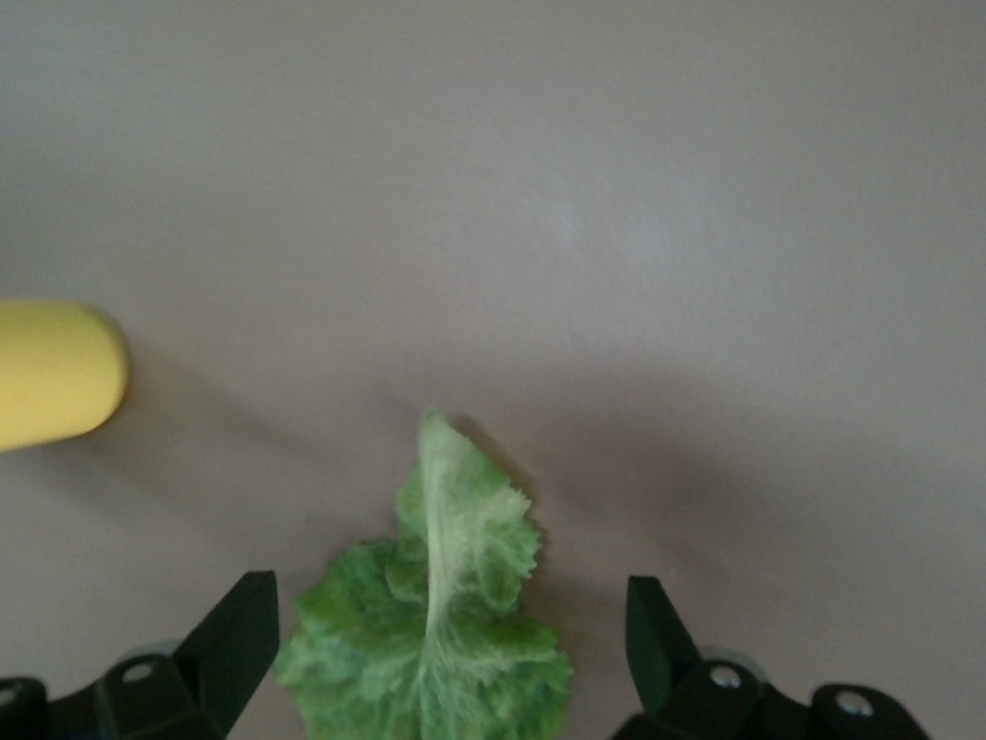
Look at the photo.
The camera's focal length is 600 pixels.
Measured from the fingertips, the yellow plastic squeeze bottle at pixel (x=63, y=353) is 196 millimeters away.
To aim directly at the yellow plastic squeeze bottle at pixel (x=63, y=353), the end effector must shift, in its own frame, up.
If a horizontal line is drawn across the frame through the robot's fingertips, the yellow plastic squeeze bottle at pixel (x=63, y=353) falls above it.
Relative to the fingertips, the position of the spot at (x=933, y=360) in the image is higher.
